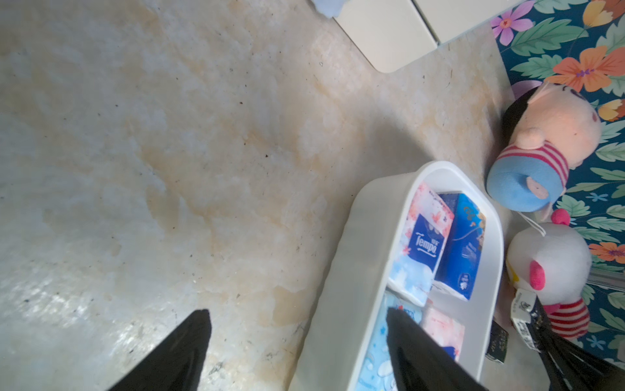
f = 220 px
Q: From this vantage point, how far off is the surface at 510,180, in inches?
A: 11.4 in
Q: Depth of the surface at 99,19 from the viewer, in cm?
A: 11.6 cm
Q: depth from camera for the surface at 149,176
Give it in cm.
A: 12.8 cm
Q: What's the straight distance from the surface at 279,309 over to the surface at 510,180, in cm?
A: 33.3 cm
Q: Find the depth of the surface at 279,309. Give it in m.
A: 0.169 m
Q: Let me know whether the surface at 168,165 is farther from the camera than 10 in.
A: No
